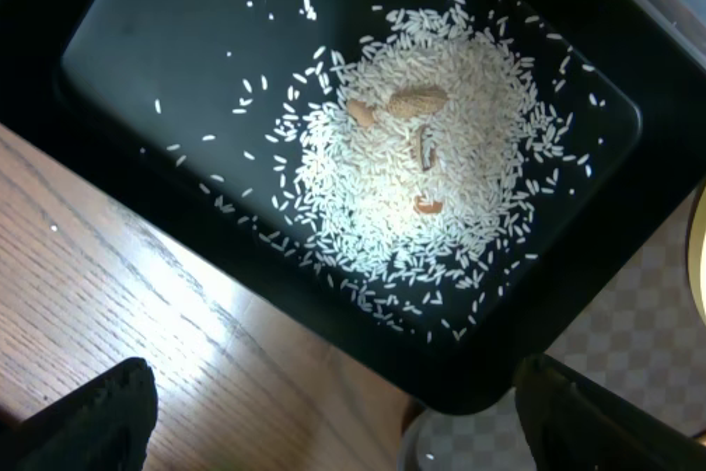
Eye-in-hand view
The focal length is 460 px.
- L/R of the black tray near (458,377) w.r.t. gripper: right
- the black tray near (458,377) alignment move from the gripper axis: 6.8 centimeters to the right; 11.0 centimeters down
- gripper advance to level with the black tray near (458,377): 11.0 centimeters
